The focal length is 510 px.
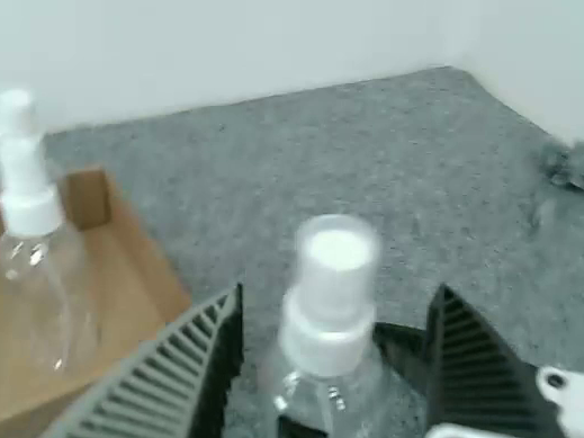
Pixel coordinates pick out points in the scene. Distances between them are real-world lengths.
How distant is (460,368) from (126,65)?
1.455ft

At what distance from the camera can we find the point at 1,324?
29.4 cm

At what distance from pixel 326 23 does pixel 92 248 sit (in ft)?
1.122

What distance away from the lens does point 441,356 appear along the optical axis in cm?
10.0

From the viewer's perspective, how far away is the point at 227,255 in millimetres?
334

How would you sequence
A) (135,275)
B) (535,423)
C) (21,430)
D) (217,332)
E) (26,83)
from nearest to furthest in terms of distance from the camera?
1. (535,423)
2. (217,332)
3. (21,430)
4. (135,275)
5. (26,83)

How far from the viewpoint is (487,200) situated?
0.403 m

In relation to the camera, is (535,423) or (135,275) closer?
(535,423)

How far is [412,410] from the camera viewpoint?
28.5cm

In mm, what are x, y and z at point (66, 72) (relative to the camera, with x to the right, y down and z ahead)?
(-194, -126, 442)

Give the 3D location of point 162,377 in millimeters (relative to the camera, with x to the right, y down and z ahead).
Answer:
(-23, 29, 93)

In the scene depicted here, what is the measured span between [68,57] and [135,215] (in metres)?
0.196

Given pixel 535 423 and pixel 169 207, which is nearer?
pixel 535 423

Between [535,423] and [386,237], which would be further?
[386,237]

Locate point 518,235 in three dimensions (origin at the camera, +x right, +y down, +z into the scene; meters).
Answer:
(0.171, 0.013, 0.383)

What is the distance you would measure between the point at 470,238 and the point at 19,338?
0.303 meters

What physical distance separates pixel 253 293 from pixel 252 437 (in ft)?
0.283

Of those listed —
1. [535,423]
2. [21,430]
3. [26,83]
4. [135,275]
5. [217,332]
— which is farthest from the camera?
[26,83]

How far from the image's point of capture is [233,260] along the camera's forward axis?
332mm

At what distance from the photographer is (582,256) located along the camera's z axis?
37.9 centimetres

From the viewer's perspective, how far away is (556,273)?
1.194 feet

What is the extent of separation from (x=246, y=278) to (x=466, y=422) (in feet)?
0.817

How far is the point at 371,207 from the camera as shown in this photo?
1.249ft
